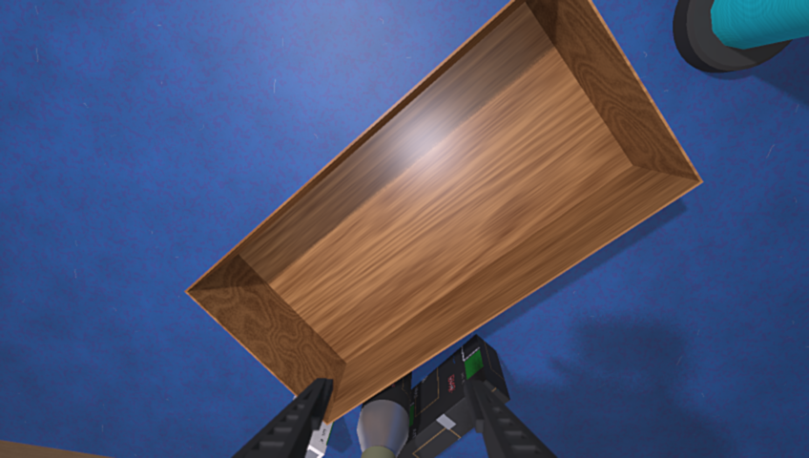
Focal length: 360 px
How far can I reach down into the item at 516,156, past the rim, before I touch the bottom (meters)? 0.09
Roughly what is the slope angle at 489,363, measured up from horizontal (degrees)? 90
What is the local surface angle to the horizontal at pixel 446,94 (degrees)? 0
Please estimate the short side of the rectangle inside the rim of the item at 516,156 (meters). 0.17
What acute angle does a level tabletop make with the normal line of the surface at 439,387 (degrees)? 0
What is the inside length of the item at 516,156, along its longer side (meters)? 0.36
